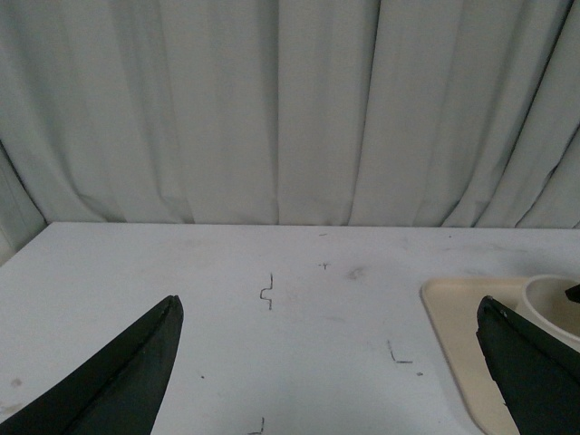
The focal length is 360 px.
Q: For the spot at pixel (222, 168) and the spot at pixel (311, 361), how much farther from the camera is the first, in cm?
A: 15.0 cm
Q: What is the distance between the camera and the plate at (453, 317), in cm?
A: 43.6 cm
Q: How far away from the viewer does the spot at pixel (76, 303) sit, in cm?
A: 45.9 cm
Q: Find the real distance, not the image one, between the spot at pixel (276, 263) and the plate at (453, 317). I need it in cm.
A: 24.3 cm
